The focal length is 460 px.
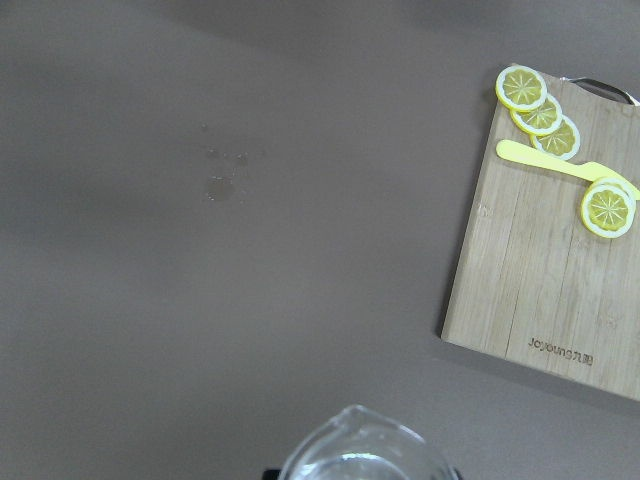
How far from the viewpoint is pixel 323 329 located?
0.469 metres

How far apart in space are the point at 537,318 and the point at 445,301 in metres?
0.094

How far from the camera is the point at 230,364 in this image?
1.489 ft

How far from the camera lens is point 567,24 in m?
0.570

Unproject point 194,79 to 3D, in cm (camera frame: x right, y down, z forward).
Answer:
(-13.9, -17.4, 50.7)

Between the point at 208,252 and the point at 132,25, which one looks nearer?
the point at 208,252

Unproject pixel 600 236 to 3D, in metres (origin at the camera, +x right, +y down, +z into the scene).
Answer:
(0.302, -0.002, 0.500)

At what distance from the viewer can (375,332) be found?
47.4cm

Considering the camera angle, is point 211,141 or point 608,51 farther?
point 608,51

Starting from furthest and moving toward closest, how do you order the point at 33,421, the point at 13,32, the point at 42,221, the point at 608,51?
the point at 608,51, the point at 13,32, the point at 42,221, the point at 33,421

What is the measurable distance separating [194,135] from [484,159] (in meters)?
0.318

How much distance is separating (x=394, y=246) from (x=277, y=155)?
0.160 meters

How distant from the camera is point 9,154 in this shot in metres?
0.470

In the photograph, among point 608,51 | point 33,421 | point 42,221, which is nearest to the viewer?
point 33,421

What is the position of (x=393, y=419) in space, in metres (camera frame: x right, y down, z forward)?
(0.072, 0.180, 0.460)

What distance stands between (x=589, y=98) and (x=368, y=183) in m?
0.278

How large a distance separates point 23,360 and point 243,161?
286 millimetres

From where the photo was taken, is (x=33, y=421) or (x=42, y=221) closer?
(x=33, y=421)

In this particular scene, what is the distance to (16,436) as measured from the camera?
0.422m

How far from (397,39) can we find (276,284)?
1.047 feet

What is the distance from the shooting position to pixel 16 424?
424 mm

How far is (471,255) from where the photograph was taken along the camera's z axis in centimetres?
48.3

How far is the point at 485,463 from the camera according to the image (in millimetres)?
460
